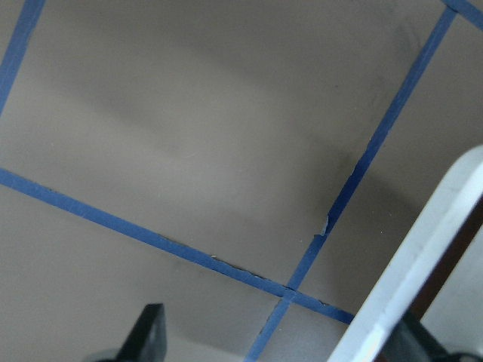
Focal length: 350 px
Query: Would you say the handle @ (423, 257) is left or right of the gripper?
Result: Right, I think.
